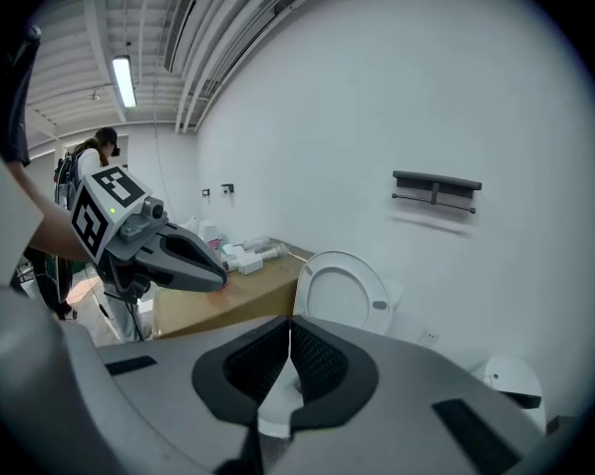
Depth to the point at (345, 291), please. Give it in centimeters. Use a full sentence. Answer: The point at (345, 291) lies at roughly 47.8cm from the camera.
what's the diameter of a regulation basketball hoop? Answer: A regulation basketball hoop is 18 inches (about 46 cm) across on the inside.
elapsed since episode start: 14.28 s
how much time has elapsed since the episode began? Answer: 14.28 s have elapsed since the episode began.
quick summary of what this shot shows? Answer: A wide-angle gripper view of a mock bathroom setup with a white toilet against a plain wall, a tan box-like table with white items on it, a second gripper with square markers, and a person in the background.
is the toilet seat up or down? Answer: Up
The point at (315, 287) and the point at (229, 243): how much farther off is the second one, in centimeters? Use a full sentence. Answer: With the point at (315, 287) set to zero depth, the point at (229, 243) sits at 141.8cm.
